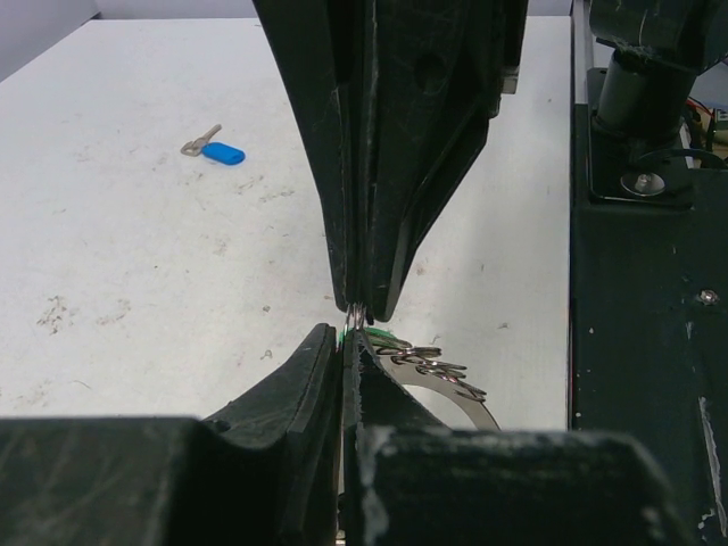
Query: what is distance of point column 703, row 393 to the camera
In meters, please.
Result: Estimated at 0.263 m.
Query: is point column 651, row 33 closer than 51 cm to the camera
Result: Yes
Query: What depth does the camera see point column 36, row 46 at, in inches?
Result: It's 28.4 in away.
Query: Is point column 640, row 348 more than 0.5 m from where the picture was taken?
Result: No
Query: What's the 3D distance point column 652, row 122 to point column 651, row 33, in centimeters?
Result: It's about 7.7 cm.
